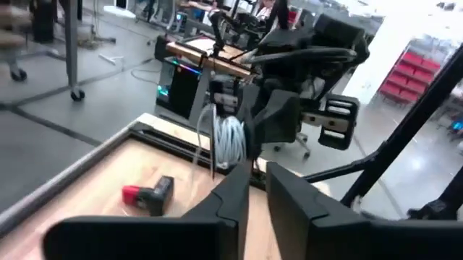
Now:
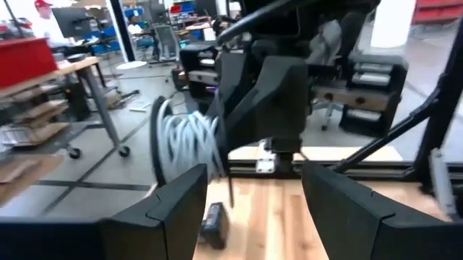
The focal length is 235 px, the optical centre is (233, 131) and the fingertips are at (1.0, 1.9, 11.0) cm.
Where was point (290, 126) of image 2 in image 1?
[284, 136]
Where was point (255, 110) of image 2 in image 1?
[264, 121]
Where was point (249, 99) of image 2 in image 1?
[261, 114]
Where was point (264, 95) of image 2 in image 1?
[271, 114]
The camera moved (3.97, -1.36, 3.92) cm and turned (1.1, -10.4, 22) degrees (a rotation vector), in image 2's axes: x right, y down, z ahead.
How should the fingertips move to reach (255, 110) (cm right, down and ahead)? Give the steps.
Match in image 1: (264, 121)
Lens distortion: small
With the camera's turn undone = (264, 121) rotated by (-1.1, 10.4, -22) degrees = (302, 105)
Shift in x = 302 − 255 = 47 px
Pixels from centre = 302 − 233 = 69 px
Depth = (focal length × move right − pixels from centre × move ahead) ÷ shift = (235 × 3.97 − 69 × 3.92) ÷ 47 = (932.95 − 270.48) ÷ 47 = 662.47 ÷ 47 = 14.1 cm
Right of the camera = (x − centre x) × depth ÷ focal length = (255 − 233) × 14.1 ÷ 235 = 1.3 cm
Down from the camera = (y − centre y) × depth ÷ focal length = (110 − 131) × 14.1 ÷ 235 = -1.3 cm
Offset = (right, down, depth) − fingertips = (1.3, -1.3, 14.1) − (1.0, 1.9, 11.0) = (0.3, -3.2, 3.1) cm
If I closed now, would that point be between the fingertips? no
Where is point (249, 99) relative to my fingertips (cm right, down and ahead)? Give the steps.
Match in image 1: (261, 114)
Lens distortion: small
With the camera's turn undone = (261, 114) rotated by (-1.1, 10.4, -22) degrees = (297, 100)
Shift in x = 297 − 249 = 48 px
Pixels from centre = 297 − 233 = 64 px
Depth = (focal length × move right − pixels from centre × move ahead) ÷ shift = (235 × 3.97 − 64 × 3.92) ÷ 48 = (932.95 − 250.88) ÷ 48 = 682.07 ÷ 48 = 14.2 cm
Right of the camera = (x − centre x) × depth ÷ focal length = (249 − 233) × 14.2 ÷ 235 = 1.0 cm
Down from the camera = (y − centre y) × depth ÷ focal length = (99 − 131) × 14.2 ÷ 235 = -1.9 cm
Offset = (right, down, depth) − fingertips = (1.0, -1.9, 14.2) − (1.0, 1.9, 11.0) = (0.0, -3.8, 3.2) cm
If I closed now, would that point be between the fingertips? no
